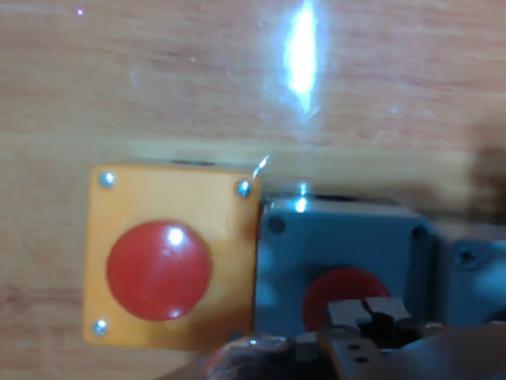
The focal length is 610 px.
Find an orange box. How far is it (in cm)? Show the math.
Position in the image: (174, 213)
Opposite edges: (166, 347), (176, 165)
Size in the image = √((176 − 166)² + (347 − 165)²) = 182 px
Physical size ≈ 7.7 cm
Depth = focal length × physical size / size in the image = 610 × 7.7 / 182 = 25.8 cm
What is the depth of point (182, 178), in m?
0.256
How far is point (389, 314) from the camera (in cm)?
16.5
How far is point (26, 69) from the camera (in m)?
0.320
